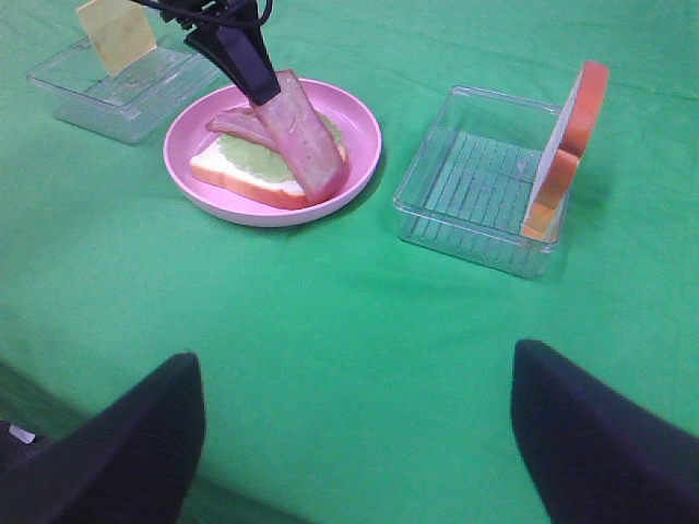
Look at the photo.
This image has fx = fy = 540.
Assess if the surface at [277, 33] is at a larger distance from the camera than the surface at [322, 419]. Yes.
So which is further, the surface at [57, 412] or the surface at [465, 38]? The surface at [465, 38].
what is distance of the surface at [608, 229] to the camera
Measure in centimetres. 48.6 cm.
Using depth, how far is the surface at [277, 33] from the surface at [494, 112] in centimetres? 31.3 cm.
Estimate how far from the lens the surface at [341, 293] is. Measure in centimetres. 43.8 cm.
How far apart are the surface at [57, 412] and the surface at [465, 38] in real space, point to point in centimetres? 61.1 cm.
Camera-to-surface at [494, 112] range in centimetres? 57.0 cm.
